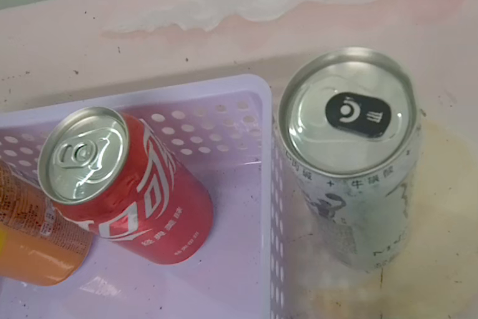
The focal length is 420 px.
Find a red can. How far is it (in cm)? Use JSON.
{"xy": [117, 181], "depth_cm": 21.6}
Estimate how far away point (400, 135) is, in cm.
15.5
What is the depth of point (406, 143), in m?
0.154
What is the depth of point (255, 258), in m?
0.299
